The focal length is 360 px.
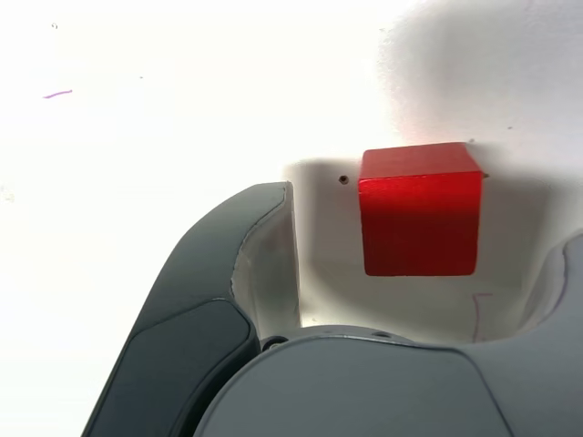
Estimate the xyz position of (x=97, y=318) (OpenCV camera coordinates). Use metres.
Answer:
(-0.138, 0.071, 0.254)

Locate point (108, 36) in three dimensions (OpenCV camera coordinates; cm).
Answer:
(-8.4, -8.5, 16.5)

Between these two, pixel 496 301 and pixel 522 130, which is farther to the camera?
pixel 496 301

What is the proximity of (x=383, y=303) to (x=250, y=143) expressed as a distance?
0.109 meters

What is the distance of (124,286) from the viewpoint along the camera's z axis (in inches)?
9.15

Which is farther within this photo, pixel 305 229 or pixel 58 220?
pixel 58 220

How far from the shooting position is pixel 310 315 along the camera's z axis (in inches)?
8.09

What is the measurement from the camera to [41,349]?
0.946 ft

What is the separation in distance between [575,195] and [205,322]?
157 mm

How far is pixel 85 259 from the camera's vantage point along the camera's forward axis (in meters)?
0.231

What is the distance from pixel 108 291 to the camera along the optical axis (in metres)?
0.239

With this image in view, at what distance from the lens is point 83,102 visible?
0.182 m

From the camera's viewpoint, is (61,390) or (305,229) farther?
(61,390)

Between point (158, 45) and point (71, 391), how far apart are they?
300mm

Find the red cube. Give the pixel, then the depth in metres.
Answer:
(418,224), 0.126 metres

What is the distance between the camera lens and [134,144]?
18.6 centimetres

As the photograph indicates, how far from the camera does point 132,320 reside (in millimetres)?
246

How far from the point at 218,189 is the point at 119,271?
0.320 feet
